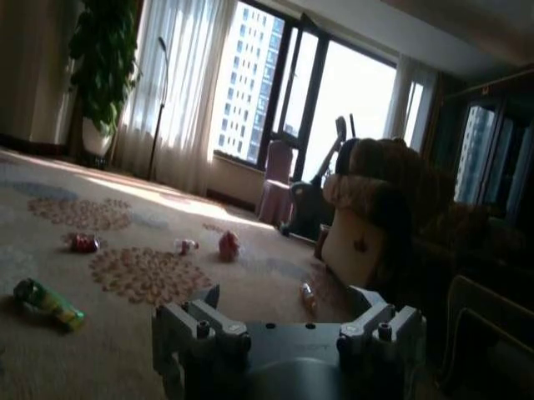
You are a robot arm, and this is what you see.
> How far would I have to move to get from the red-white wad at (229, 244) to the green packet at (48, 302) in a straight line?
1.1 metres
